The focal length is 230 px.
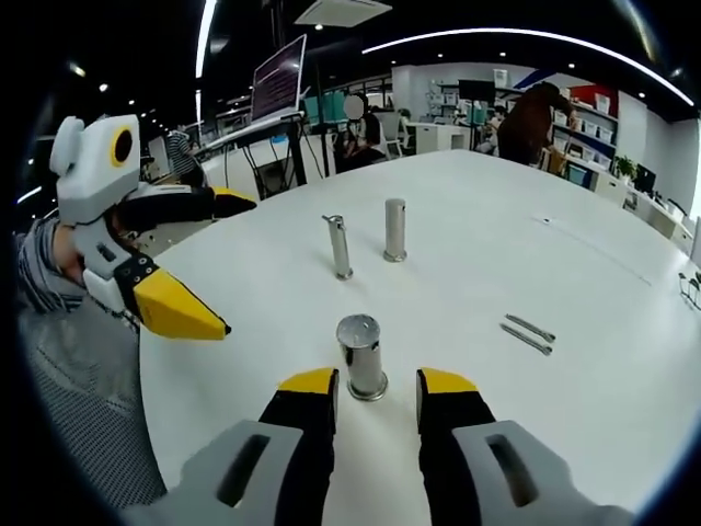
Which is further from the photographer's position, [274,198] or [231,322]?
[274,198]

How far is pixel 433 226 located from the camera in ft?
1.004

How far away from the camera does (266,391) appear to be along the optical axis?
13.6cm

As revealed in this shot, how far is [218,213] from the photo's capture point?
18.1 centimetres

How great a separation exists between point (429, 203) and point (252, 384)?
35.9 cm

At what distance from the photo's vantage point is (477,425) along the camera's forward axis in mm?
53

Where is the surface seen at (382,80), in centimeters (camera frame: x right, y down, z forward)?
(45.9, -461.4, 431.3)

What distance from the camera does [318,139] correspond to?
1.805m

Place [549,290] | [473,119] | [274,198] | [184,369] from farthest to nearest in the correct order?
1. [473,119]
2. [274,198]
3. [549,290]
4. [184,369]

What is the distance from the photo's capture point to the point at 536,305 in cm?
17.6

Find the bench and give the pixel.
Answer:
[570, 251]

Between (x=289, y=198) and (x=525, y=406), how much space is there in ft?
1.592

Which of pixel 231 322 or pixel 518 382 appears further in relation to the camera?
pixel 231 322

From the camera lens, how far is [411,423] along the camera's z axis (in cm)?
11.6

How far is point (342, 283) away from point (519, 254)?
21.7cm

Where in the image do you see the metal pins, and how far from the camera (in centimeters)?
(362, 357), 10.0 centimeters

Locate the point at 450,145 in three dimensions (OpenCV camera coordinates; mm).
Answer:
(1329, -1885, 3025)

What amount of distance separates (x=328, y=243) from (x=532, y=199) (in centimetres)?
44.6

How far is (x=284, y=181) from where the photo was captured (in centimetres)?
218.5
